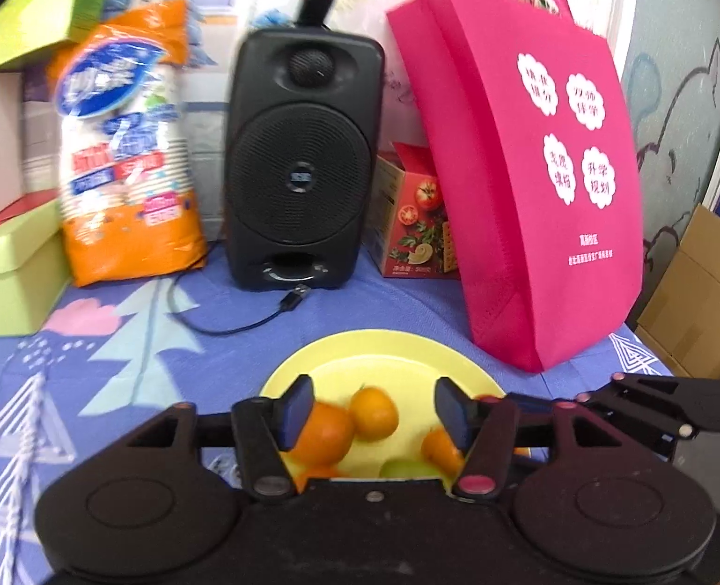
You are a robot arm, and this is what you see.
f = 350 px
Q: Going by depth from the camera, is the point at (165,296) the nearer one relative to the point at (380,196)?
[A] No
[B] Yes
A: B
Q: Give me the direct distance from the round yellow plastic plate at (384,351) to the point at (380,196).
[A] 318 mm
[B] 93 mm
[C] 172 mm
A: C
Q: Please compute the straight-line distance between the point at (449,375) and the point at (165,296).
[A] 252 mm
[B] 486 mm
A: A
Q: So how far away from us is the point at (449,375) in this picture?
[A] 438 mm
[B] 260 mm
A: B
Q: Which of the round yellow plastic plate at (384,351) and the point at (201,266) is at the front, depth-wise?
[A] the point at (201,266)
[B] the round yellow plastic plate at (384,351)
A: B
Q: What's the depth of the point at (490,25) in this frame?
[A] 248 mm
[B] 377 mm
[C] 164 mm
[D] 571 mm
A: A
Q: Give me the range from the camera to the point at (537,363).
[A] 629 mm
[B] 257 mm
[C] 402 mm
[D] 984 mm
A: B
